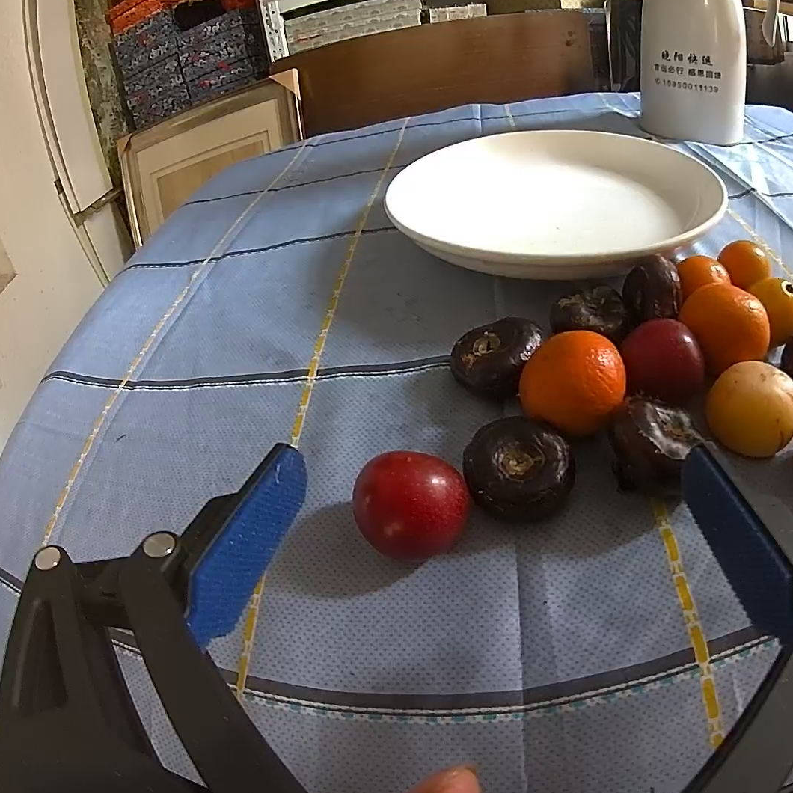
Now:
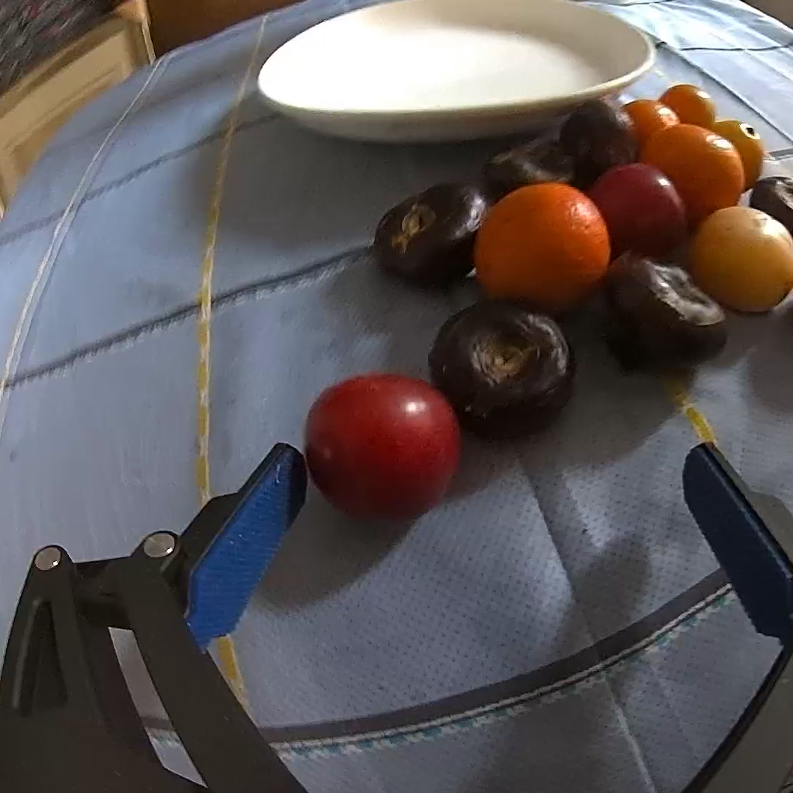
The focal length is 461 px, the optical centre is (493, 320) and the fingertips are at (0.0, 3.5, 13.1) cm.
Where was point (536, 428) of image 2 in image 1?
[535, 519]
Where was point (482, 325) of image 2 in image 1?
[507, 434]
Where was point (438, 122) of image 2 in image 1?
[522, 264]
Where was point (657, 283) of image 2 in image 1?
[648, 422]
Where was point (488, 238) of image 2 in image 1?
[529, 369]
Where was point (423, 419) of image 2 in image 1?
[440, 490]
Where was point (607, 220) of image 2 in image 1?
[628, 366]
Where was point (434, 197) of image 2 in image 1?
[502, 328]
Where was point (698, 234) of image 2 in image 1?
[715, 383]
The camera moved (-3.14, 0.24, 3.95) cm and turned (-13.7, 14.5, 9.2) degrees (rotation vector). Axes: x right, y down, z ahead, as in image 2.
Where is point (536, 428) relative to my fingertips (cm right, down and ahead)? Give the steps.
Same point in image 1: (535, 519)
Lens distortion: small
Without the rotation = (535, 519) rotated by (13.7, -14.5, -9.2) degrees = (440, 399)
Disparity in x = 440 - 536 = -96 px
Pixels from centre = 440 - 493 = -53 px
Depth = (focal length · move right - pixels from centre · move ahead) / disparity = (461 · (-3.14) - (-53) · 3.95) / (-96) = (-1447.54 - (-209.35)) / (-96) = -1238.19 / (-96) = 12.9 cm
Right of the camera = (x - centre x) · depth / focal length = (536 - 493) · 12.9 / 461 = 1.2 cm
Down from the camera = (y - centre y) · depth / focal length = (428 - 320) · 12.9 / 461 = 3.0 cm
From the fingertips = (right, down, depth) - fingertips = (1.2, 3.0, 12.9) - (0.0, 3.5, 13.1) = (1.2, -0.5, -0.2) cm
If I closed now, would that point be between the fingertips? yes
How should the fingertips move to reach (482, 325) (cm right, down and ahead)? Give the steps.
Same point in image 1: (507, 434)
Lens distortion: small
Without the rotation = (507, 434) rotated by (13.7, -14.5, -9.2) degrees = (399, 328)
Disparity in x = 399 - 482 = -83 px
Pixels from centre = 399 - 493 = -94 px
Depth = (focal length · move right - pixels from centre · move ahead) / disparity = (461 · (-3.14) - (-94) · 3.95) / (-83) = (-1447.54 - (-371.3)) / (-83) = -1076.24 / (-83) = 13.0 cm
Right of the camera = (x - centre x) · depth / focal length = (482 - 493) · 13.0 / 461 = -0.3 cm
Down from the camera = (y - centre y) · depth / focal length = (325 - 320) · 13.0 / 461 = 0.1 cm
From the fingertips = (right, down, depth) - fingertips = (-0.3, 0.1, 13.0) - (0.0, 3.5, 13.1) = (-0.3, -3.4, -0.1) cm
If I closed now, would that point be between the fingertips? no
